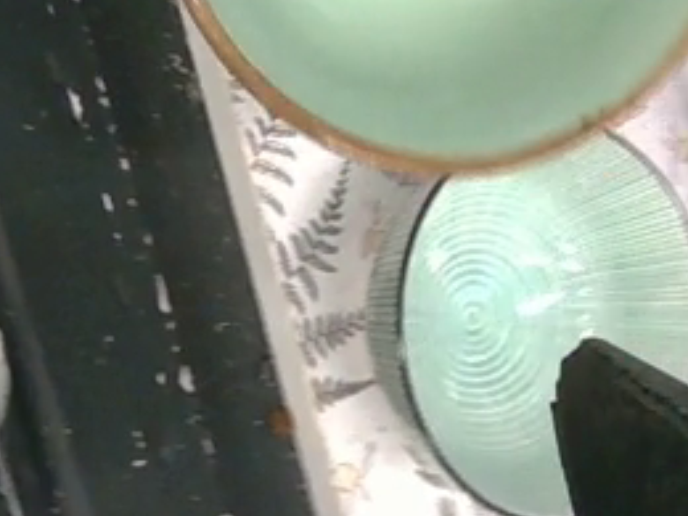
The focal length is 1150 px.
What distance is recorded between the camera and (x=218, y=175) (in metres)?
0.334

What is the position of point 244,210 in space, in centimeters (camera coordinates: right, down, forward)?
(-3.0, -1.4, 33.8)

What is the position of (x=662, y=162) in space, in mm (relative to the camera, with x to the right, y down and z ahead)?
(114, -35, 428)

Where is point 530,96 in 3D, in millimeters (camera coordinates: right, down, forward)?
(37, -33, 234)

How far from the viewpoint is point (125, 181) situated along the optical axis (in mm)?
317

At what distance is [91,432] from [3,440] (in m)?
0.025

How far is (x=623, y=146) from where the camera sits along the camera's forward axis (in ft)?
1.124

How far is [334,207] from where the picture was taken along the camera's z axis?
0.354m

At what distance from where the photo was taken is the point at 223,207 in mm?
335

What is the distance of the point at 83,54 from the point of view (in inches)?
12.26

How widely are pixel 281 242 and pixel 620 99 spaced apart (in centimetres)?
13.8

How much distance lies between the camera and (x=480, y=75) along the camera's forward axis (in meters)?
0.237

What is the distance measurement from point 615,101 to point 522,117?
0.71 inches

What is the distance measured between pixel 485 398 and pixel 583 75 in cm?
15.0

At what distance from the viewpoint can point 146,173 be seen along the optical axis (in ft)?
1.055

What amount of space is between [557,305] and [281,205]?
9.4 cm

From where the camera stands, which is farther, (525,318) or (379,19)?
(525,318)

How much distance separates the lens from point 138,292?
1.042 feet

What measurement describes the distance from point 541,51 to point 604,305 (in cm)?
14.0
